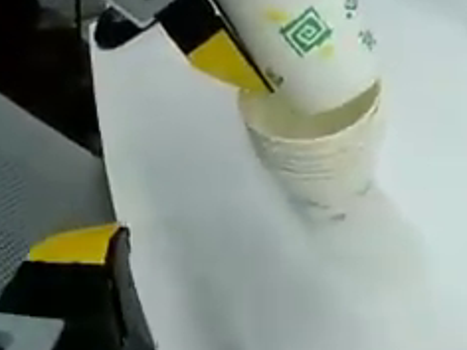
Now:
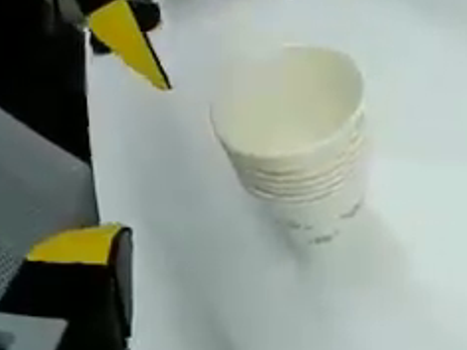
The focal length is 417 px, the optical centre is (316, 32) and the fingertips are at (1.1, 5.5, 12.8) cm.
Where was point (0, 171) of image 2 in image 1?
[14, 162]
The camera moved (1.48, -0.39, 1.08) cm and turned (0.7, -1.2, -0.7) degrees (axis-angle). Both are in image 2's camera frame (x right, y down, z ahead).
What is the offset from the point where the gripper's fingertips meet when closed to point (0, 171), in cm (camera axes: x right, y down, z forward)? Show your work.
In image 1: (14, 162)
Lens distortion: too large to triangulate
Depth ≈ 23.0 cm
Right of the camera ≈ -23.3 cm
Down from the camera ≈ 10.3 cm
Offset = (right, down, depth) - fingertips = (-23.3, 10.3, 23.0) - (1.1, 5.5, 12.8) = (-24.4, 4.8, 10.2) cm
Between the fingers? no
